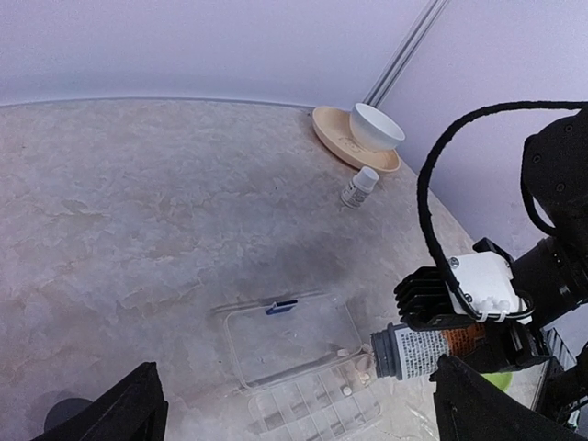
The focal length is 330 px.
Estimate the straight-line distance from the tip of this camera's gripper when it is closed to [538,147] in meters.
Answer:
0.160

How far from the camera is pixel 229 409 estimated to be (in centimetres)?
21.8

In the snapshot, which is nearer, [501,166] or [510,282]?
[510,282]

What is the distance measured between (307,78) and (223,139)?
0.974ft

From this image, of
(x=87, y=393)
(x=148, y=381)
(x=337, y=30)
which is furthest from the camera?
(x=337, y=30)

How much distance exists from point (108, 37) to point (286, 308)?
42.8 cm

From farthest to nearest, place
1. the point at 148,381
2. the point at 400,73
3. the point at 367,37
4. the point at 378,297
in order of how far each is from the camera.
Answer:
the point at 400,73 > the point at 367,37 > the point at 378,297 > the point at 148,381

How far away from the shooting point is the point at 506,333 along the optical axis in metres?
0.180

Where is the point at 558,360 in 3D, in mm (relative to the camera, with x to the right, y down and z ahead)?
(531, 281, 459)

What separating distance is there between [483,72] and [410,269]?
50.8 centimetres

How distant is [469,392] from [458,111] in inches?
29.46

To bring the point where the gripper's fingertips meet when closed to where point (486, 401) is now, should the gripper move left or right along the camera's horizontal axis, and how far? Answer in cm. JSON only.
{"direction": "right", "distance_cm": 4.7}

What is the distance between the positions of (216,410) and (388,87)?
2.686 ft

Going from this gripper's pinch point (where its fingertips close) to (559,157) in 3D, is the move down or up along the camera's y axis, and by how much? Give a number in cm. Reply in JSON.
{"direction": "up", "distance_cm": 8.3}

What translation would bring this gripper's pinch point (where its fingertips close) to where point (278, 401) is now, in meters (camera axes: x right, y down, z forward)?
(-0.015, 0.098, 0.145)

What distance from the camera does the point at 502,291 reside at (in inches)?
6.58

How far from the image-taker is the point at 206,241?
0.321m

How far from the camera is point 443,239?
0.554m

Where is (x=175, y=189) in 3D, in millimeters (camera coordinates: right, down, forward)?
(-134, -35, 347)

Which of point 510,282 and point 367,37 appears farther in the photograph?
point 367,37

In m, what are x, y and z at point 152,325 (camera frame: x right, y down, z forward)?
(-0.115, 0.085, 0.237)

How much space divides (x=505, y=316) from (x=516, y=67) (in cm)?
65.3

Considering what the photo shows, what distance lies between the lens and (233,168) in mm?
418

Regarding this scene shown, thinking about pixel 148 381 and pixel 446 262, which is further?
pixel 446 262

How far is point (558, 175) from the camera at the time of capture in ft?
0.409

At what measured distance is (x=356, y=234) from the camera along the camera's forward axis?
0.439 meters

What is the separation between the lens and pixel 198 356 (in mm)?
238
